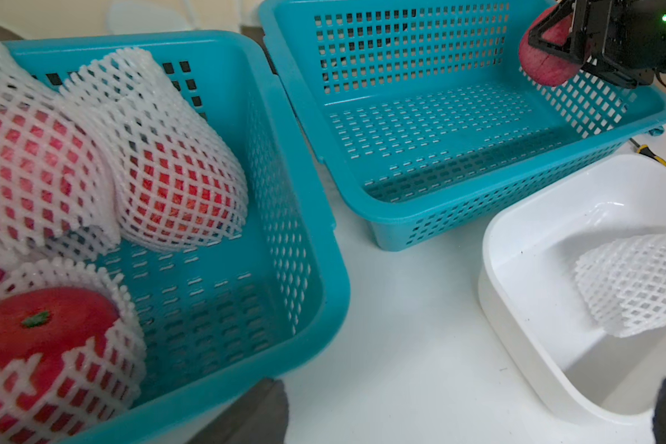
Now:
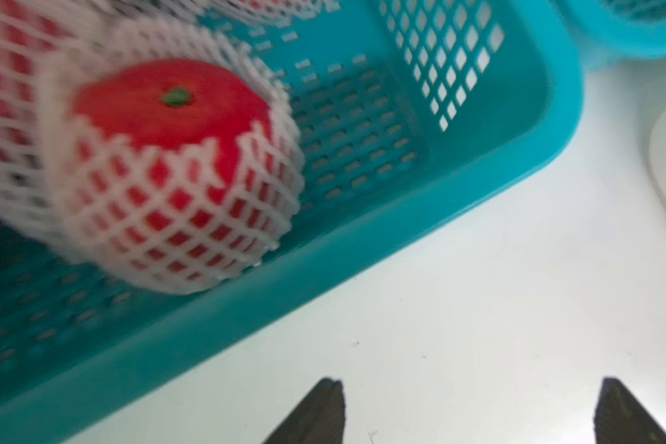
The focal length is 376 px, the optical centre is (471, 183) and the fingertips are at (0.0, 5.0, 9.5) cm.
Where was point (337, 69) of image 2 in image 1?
[223, 284]
